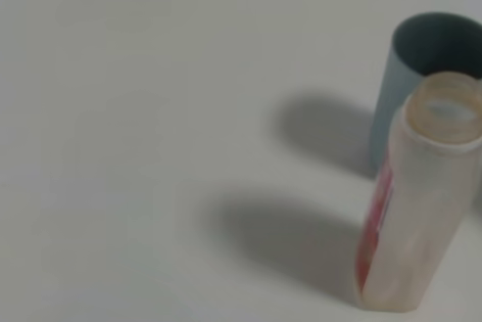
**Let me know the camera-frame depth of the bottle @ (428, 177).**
30.9 cm

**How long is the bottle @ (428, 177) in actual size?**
14.7 cm

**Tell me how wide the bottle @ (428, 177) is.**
4.9 cm

